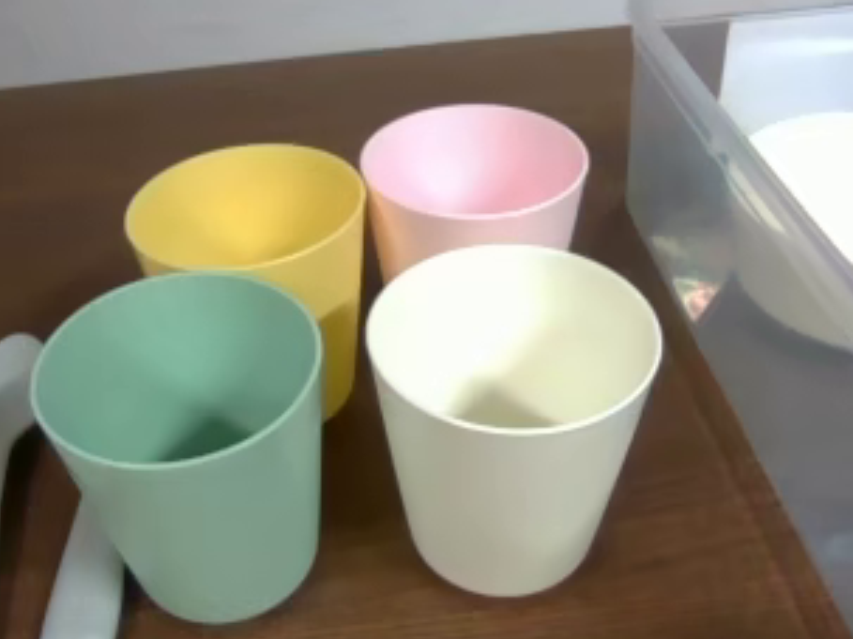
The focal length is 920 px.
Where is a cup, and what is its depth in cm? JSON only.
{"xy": [510, 336], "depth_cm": 27.8}
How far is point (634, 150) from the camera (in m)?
0.394
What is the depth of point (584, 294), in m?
0.259
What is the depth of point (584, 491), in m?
0.235
